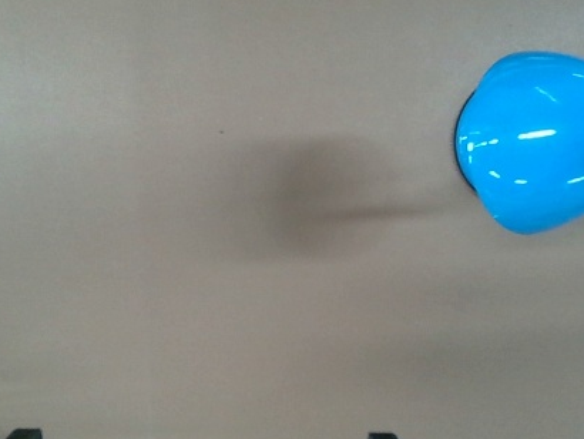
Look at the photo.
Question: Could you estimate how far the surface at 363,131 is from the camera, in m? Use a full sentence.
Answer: Measured from the camera, the surface at 363,131 is 0.577 m away.

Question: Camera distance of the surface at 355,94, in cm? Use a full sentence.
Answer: The camera sees the surface at 355,94 at a depth of 57.2 cm.

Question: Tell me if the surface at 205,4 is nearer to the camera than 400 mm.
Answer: No

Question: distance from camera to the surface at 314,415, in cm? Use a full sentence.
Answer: Along the camera's viewing axis, the surface at 314,415 is 60.4 cm out.

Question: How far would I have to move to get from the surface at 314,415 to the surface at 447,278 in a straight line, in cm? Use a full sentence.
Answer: From the surface at 314,415 to the surface at 447,278 it is 20.9 cm.

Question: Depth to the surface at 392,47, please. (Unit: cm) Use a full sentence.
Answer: From where the picture was taken, the surface at 392,47 is about 57.1 cm away.

